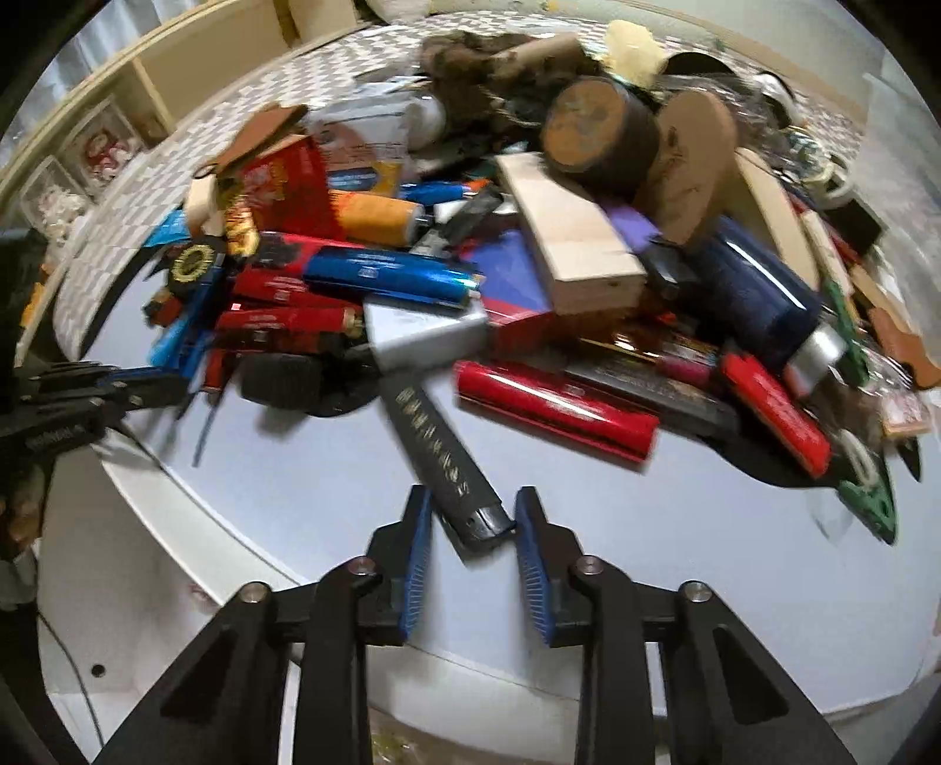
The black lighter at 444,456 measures 20mm across.
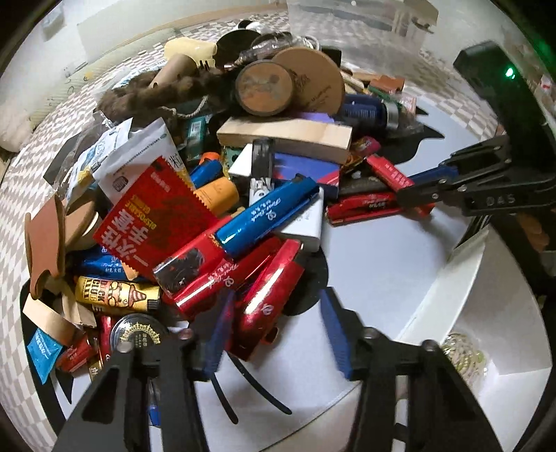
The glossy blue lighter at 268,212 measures 21mm across.
